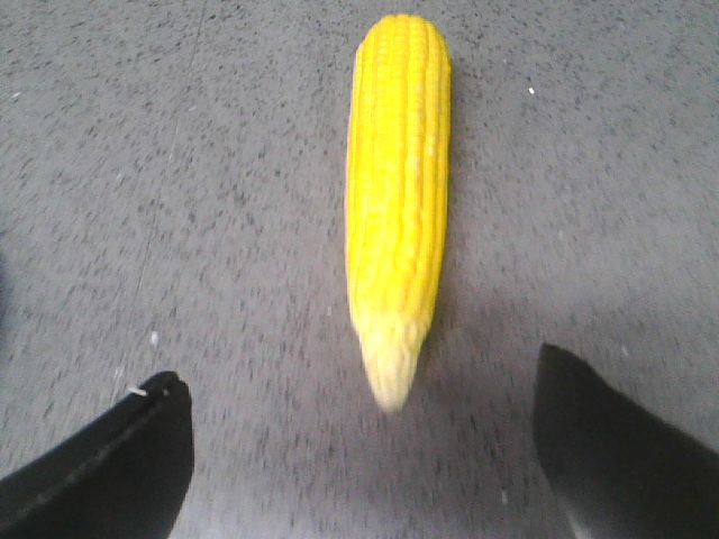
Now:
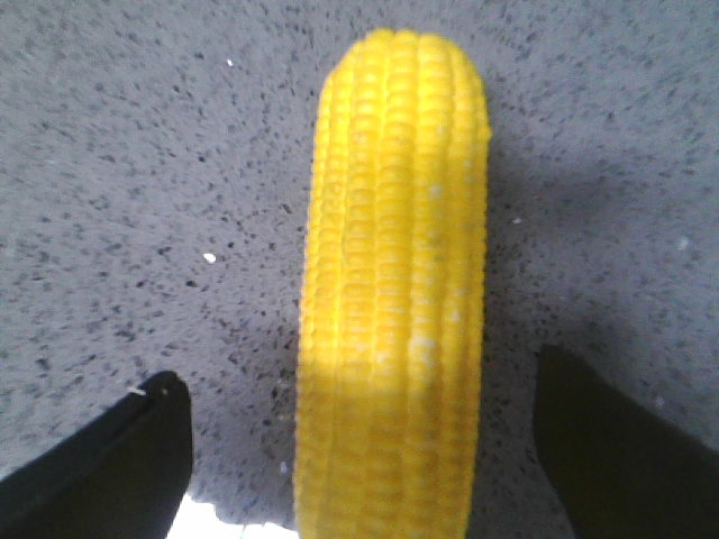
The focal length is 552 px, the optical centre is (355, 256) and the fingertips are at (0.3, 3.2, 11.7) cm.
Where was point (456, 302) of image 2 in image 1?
[431, 145]
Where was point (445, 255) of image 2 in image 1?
[424, 120]
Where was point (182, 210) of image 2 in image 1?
[271, 134]
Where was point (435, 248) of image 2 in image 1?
[419, 115]
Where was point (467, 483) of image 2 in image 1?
[439, 238]
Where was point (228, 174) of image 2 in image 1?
[298, 113]
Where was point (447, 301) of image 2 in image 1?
[426, 142]
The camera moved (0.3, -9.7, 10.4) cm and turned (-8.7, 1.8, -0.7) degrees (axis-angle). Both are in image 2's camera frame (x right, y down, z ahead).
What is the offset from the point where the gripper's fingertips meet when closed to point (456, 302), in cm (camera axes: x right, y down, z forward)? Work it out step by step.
Same point in image 1: (431, 145)
Lens distortion: small
Without the rotation = (431, 145) rotated by (8.7, -1.8, 0.7) degrees = (418, 56)
Disparity in y = 56 - 302 = -246 px
Pixels from centre = 56 - 256 = -200 px
Depth = (focal length * move down - pixels from centre * move ahead) / disparity = (552 * (-9.7) - (-200) * 10.4) / (-246) = (-5354.4 - (-2080)) / (-246) = -3274.4 / (-246) = 13.3 cm
Right of the camera = (x - centre x) * depth / focal length = (456 - 355) * 13.3 / 552 = 2.4 cm
Down from the camera = (y - centre y) * depth / focal length = (302 - 256) * 13.3 / 552 = 1.1 cm
Offset = (right, down, depth) - fingertips = (2.4, 1.1, 13.3) - (0.3, 3.2, 11.7) = (2.1, -2.1, 1.6) cm
Would the fingertips close on that exact spot? no
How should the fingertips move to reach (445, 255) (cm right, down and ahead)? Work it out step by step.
Same point in image 1: (424, 120)
Lens distortion: small
Without the rotation = (424, 120) rotated by (8.7, -1.8, 0.7) degrees = (412, 28)
Disparity in y = 28 - 255 = -227 px
Pixels from centre = 28 - 256 = -228 px
Depth = (focal length * move down - pixels from centre * move ahead) / disparity = (552 * (-9.7) - (-228) * 10.4) / (-227) = (-5354.4 - (-2371.2)) / (-227) = -2983.2 / (-227) = 13.1 cm
Right of the camera = (x - centre x) * depth / focal length = (445 - 355) * 13.1 / 552 = 2.1 cm
Down from the camera = (y - centre y) * depth / focal length = (255 - 256) * 13.1 / 552 = 0.0 cm
Offset = (right, down, depth) - fingertips = (2.1, 0.0, 13.1) - (0.3, 3.2, 11.7) = (1.8, -3.2, 1.4) cm
Would the fingertips close on that exact spot? no
